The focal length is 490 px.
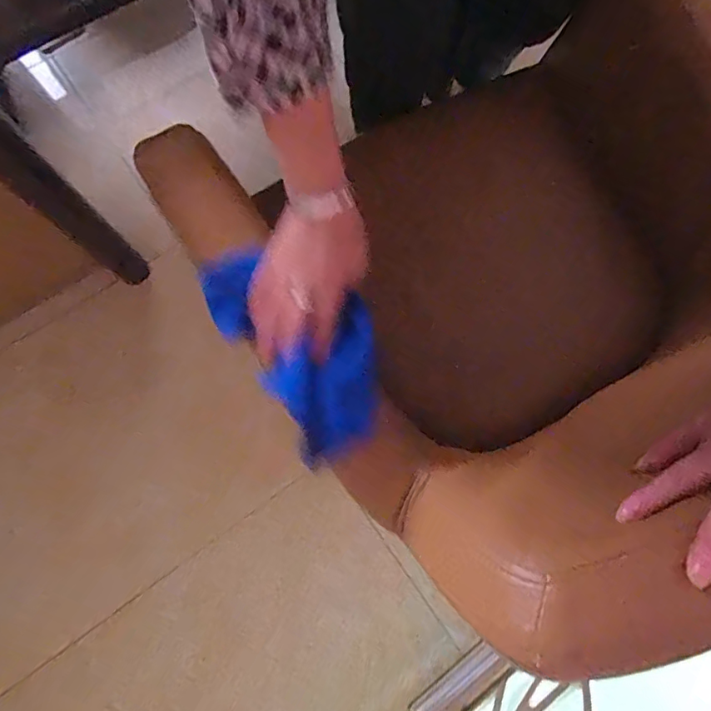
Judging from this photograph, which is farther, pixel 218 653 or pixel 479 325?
pixel 218 653

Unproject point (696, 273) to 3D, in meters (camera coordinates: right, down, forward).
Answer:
(0.435, -0.105, 0.602)

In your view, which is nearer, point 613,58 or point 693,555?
point 693,555

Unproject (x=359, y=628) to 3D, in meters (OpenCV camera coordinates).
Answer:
(0.009, 0.561, 1.026)

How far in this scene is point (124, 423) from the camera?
1107 mm

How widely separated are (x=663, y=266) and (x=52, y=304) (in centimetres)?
124.1

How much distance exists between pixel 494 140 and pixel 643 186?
10.58 inches

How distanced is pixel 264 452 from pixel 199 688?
1.552ft

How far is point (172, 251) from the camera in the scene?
1.182 metres

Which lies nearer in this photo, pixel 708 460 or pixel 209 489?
pixel 708 460

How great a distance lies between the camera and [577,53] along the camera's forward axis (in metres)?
0.771

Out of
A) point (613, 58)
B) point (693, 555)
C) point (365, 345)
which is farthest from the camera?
point (613, 58)

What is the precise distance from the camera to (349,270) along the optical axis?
44.5 centimetres

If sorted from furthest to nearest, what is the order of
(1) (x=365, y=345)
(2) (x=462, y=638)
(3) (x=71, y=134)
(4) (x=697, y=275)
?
(3) (x=71, y=134), (2) (x=462, y=638), (4) (x=697, y=275), (1) (x=365, y=345)

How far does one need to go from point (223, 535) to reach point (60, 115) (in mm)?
1200

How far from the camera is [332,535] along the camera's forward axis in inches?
42.02

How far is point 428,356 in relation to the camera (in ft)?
2.769

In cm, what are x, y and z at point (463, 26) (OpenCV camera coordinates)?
(17.3, -53.0, 75.8)

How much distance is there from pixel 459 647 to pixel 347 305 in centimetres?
87.1

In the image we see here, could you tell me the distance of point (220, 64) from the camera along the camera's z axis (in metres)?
0.327

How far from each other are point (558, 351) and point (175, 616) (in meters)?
0.912

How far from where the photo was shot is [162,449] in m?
1.101

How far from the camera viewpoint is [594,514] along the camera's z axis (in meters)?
0.339
